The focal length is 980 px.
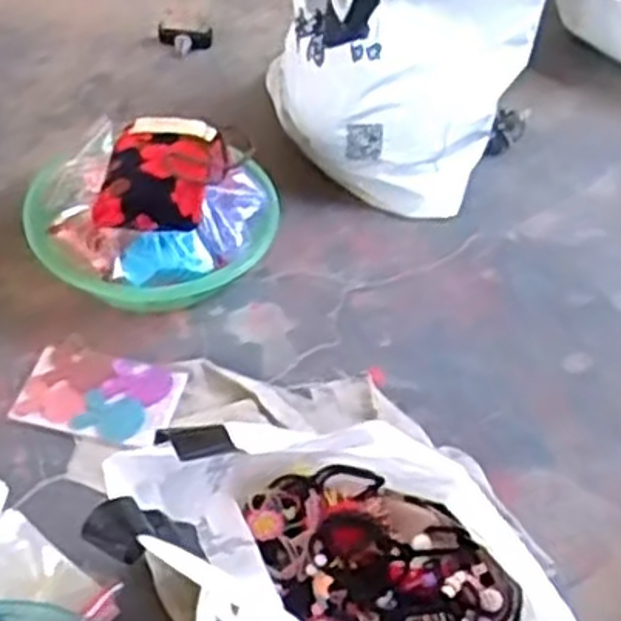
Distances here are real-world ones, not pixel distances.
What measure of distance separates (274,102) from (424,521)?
0.658 meters

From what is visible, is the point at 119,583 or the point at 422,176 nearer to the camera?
the point at 119,583

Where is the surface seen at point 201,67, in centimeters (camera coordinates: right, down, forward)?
(-14.1, -31.1, 129.5)

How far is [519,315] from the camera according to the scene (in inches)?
40.18

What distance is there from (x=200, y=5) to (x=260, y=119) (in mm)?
298

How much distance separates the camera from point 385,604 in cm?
65.4

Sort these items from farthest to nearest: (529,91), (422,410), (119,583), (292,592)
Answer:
(529,91)
(422,410)
(119,583)
(292,592)

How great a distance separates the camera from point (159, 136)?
3.100 ft

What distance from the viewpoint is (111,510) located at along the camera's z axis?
53.6 cm

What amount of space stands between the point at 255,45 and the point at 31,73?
0.296 metres

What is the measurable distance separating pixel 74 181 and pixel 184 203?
0.591 feet

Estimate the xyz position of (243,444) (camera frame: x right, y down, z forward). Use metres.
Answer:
(-0.038, 0.076, 0.554)

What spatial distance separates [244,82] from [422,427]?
1.875 feet

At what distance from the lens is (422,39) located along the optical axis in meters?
1.081

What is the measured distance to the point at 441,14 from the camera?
109.5 centimetres

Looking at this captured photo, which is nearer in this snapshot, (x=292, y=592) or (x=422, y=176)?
(x=292, y=592)

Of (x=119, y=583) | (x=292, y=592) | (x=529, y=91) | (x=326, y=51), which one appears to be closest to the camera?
(x=292, y=592)

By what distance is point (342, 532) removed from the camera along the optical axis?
684mm

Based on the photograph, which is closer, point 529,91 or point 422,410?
point 422,410

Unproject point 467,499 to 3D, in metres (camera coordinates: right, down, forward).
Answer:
(0.097, 0.117, 0.603)

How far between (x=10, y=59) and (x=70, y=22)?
5.33 inches

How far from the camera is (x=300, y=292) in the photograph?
3.286ft

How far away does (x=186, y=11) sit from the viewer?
1.392 m
